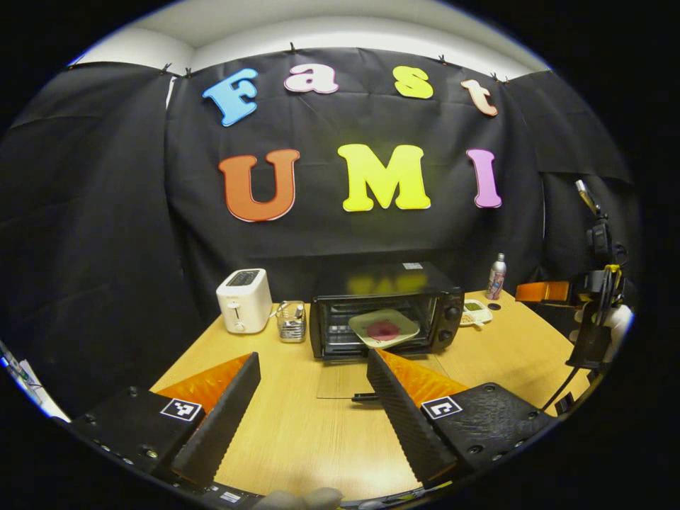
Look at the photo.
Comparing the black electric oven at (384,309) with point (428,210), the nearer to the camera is the black electric oven at (384,309).
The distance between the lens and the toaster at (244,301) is 21 in.
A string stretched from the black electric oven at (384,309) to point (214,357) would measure 18 in.
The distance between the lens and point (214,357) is 17 in.
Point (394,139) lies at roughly 30 in from the camera.
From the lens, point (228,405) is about 3 in away.
